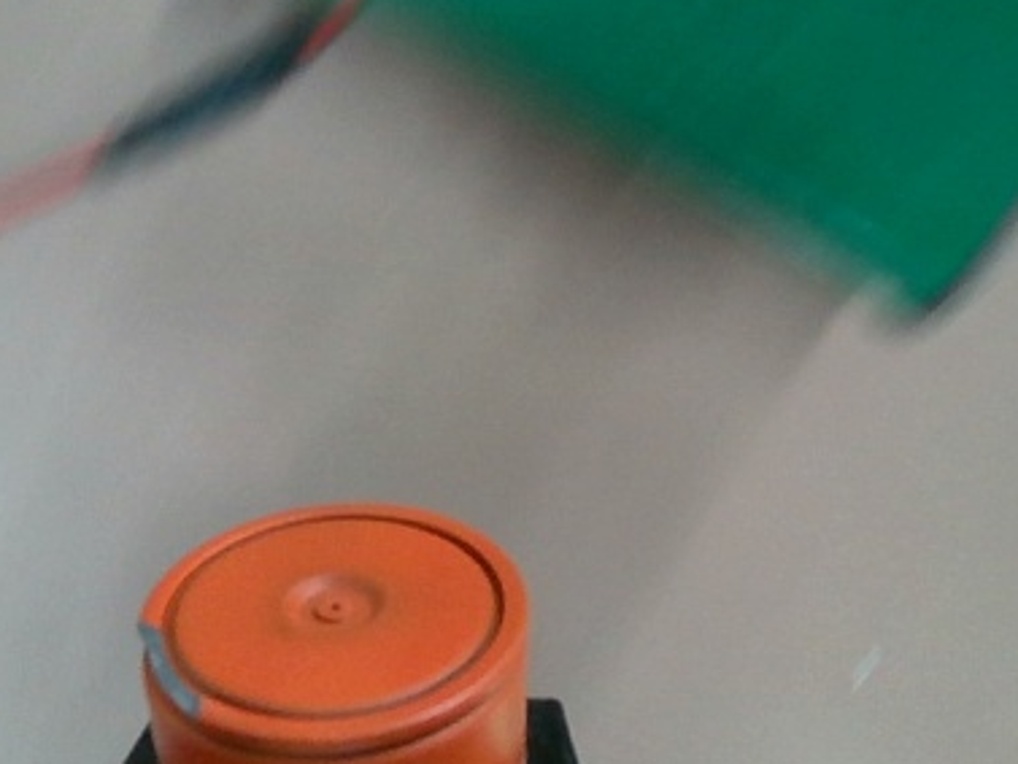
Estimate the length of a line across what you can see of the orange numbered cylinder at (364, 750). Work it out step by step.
Physical span ≈ 4.0 cm
Opposite edges: (157, 750), (525, 750)
Apparent span = 525 - 157 = 368 px
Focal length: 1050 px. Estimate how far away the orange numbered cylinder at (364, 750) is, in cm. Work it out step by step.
Distance from the camera = focal length * physical span / apparent span = 1050 * 4.0 / 368 = 11.4 cm
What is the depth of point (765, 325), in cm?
28.4
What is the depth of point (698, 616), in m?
0.315
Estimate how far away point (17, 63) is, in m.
0.247
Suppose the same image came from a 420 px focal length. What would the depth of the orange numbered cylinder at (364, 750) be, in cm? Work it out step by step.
Distance from the camera = focal length * physical span / apparent span = 420 * 4.0 / 368 = 4.6 cm
